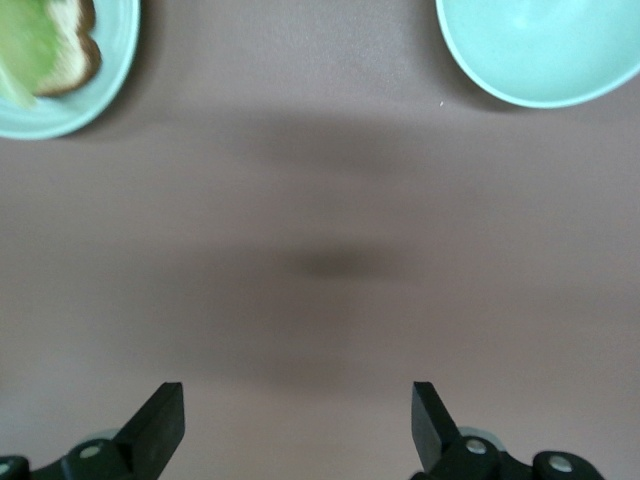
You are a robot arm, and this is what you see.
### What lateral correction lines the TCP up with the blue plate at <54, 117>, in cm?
18.7 centimetres to the left

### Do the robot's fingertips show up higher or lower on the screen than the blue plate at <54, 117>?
lower

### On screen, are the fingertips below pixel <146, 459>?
no

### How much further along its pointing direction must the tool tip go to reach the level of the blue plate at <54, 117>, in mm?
approx. 130 millimetres

